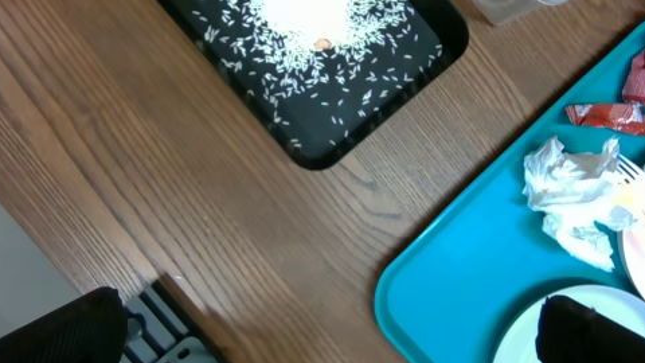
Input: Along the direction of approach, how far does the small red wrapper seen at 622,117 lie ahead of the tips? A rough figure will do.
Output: 0.30 m
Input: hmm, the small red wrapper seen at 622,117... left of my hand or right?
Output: Right
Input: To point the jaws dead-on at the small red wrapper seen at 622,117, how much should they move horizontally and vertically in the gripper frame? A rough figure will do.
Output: 0.26 m right; 0.07 m down
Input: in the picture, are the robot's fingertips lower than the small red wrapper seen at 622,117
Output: Yes
